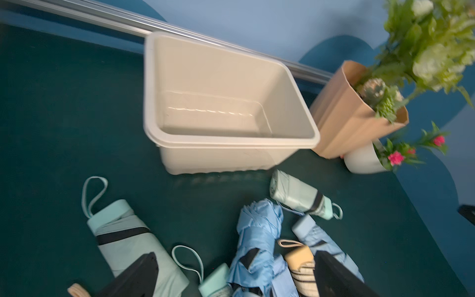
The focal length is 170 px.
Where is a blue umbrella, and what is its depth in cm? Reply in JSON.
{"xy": [261, 217], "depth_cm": 27.6}
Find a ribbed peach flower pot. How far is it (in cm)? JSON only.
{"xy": [348, 125], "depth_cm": 39.0}
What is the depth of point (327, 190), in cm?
44.0
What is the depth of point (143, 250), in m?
0.228
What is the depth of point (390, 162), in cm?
41.8
